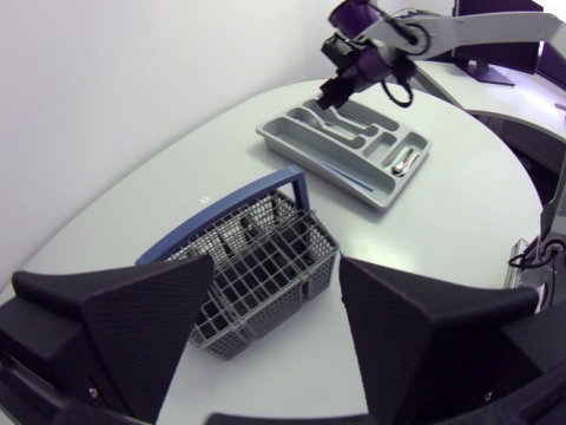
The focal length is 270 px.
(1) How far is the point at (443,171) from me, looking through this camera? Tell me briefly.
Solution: From the viewpoint of this photo, the point at (443,171) is 56.3 cm away.
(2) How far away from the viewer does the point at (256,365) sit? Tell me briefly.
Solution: Looking through the camera, the point at (256,365) is about 35.0 cm away.
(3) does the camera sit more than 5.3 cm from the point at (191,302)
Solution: yes
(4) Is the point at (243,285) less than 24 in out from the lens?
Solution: yes
